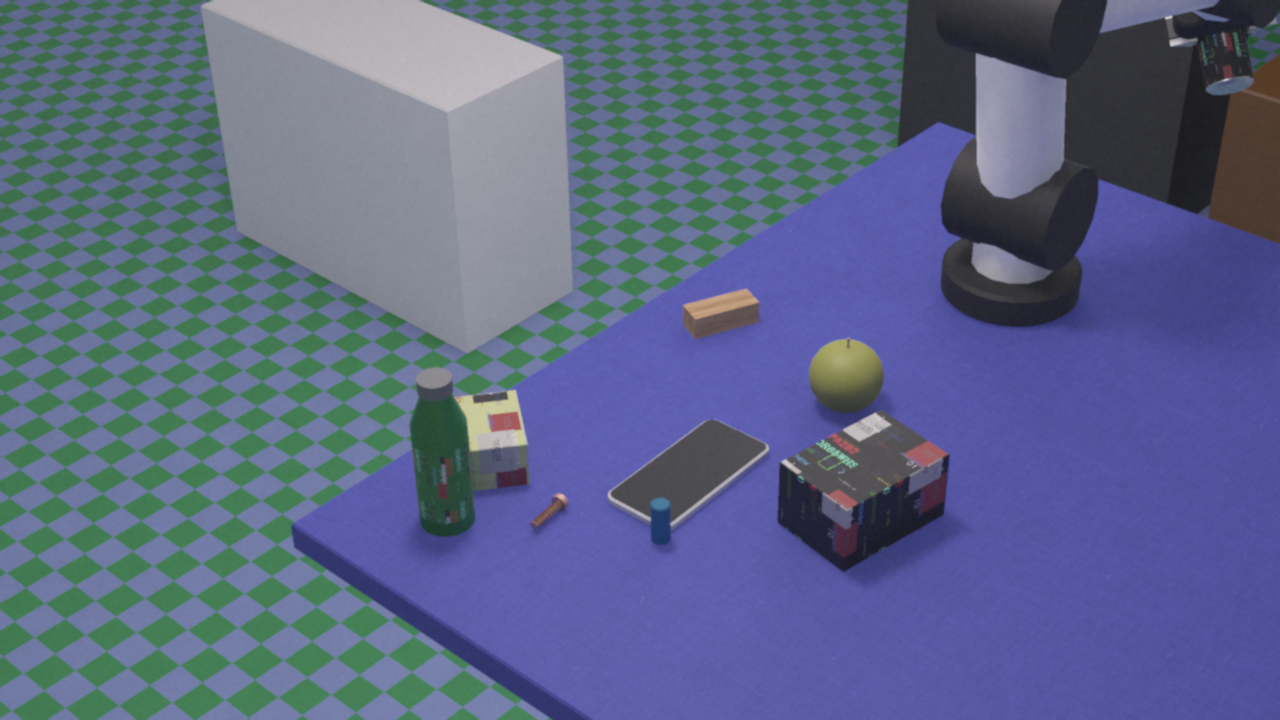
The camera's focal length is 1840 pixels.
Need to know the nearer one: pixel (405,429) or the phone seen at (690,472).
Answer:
phone seen at (690,472)
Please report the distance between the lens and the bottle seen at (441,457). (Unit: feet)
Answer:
5.0
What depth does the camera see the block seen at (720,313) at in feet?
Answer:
6.0
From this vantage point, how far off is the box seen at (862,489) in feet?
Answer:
5.0
